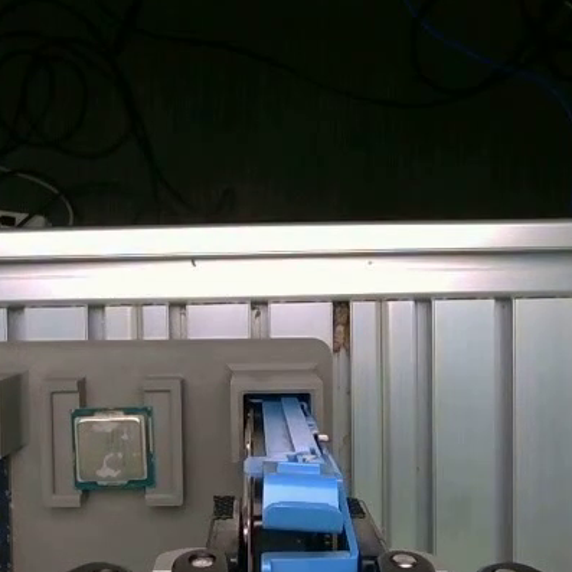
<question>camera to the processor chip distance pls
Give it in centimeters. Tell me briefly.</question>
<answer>Seen from the camera, the processor chip lies at a depth of 25.7 cm.</answer>
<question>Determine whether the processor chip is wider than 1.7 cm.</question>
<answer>Yes.</answer>
